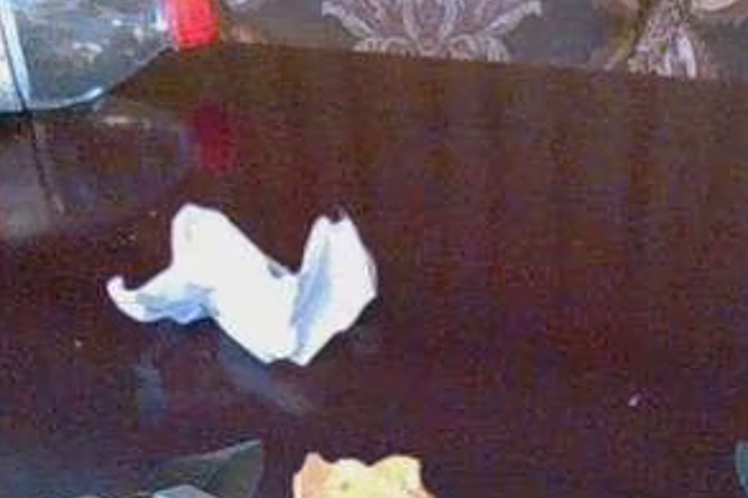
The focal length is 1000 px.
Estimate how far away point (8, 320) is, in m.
0.319
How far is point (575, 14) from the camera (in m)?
1.405
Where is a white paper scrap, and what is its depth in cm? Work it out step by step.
Position in the image: (279, 312)
Edges: (154, 278), (373, 293)
Size in the image = √((373 − 154)² + (293 − 278)²) = 220 px
True size ≈ 6.6 cm
Depth = focal length × true size ÷ size in the image = 1000 × 6.6 ÷ 220 = 30.0 cm
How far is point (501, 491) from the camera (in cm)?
24.8
